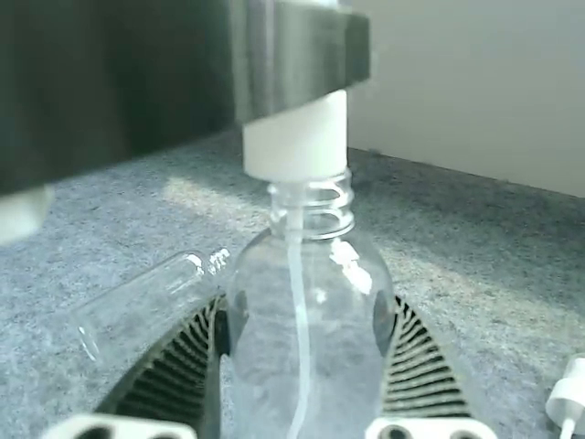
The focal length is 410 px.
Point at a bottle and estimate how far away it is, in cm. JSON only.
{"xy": [312, 299], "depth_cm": 10.1}
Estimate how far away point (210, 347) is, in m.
0.10
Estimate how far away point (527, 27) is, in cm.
36.2
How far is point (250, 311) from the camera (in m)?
0.11
